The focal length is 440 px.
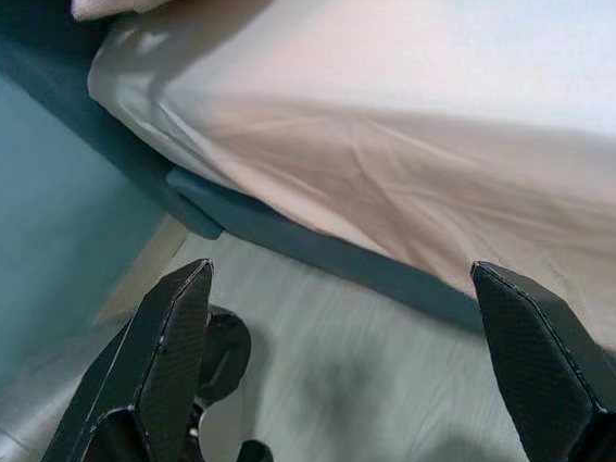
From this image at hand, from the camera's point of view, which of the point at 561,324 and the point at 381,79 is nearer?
the point at 561,324

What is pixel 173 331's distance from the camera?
0.083 metres

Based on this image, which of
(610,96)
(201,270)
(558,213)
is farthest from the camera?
(558,213)

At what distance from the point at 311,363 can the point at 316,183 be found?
1.181 feet

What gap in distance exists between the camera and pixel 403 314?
637 mm

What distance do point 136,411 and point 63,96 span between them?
1.907ft

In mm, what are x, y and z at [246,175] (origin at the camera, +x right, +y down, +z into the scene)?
(-60, -54, 425)

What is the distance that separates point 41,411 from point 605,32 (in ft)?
1.174

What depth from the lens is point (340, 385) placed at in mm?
619

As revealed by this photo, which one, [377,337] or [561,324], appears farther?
[377,337]

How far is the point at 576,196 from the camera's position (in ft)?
0.789

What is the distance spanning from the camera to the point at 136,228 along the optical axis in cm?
80.4

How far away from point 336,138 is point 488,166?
111mm

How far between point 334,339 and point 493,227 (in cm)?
40.8

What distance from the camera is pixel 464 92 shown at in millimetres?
245

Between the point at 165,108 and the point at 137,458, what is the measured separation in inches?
15.79

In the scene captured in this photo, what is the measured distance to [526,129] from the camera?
0.234 m

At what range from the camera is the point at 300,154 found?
363mm

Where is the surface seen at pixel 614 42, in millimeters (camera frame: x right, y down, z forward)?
(146, -90, 208)

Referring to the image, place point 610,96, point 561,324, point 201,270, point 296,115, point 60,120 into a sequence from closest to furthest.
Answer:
point 561,324, point 201,270, point 610,96, point 296,115, point 60,120

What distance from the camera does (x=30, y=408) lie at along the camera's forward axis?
0.816ft

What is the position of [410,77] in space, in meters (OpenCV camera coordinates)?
(0.061, -0.092, 0.262)

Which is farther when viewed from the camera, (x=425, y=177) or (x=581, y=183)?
(x=425, y=177)
